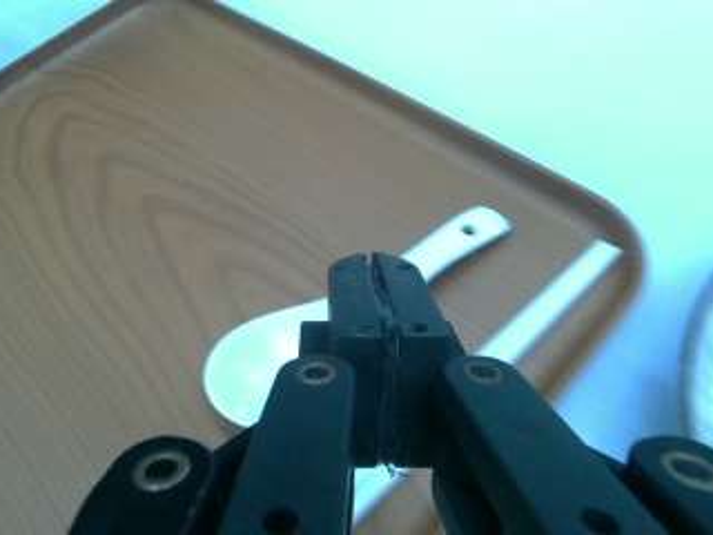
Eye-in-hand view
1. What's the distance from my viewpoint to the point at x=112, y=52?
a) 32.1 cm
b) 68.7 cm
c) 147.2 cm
a
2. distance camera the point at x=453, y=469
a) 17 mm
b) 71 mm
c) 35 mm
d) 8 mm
b
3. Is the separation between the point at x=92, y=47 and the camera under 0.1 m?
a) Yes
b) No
b
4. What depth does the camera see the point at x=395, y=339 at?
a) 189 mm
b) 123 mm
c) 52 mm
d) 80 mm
d
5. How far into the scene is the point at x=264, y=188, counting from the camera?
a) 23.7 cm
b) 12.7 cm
a
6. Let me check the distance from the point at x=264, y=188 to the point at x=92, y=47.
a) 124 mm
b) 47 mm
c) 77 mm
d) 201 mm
d
